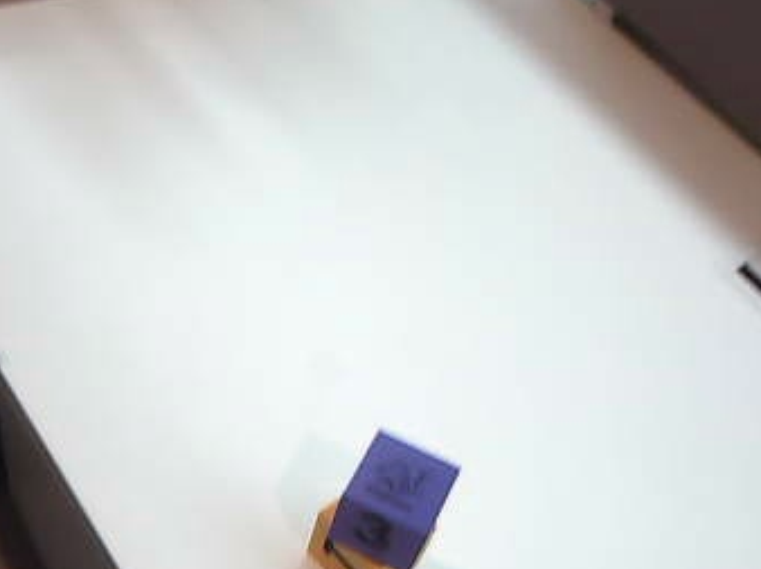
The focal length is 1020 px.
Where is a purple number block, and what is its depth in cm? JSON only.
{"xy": [388, 511], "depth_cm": 53.2}
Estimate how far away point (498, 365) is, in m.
0.734
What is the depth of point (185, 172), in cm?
78.7
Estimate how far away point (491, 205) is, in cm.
83.2
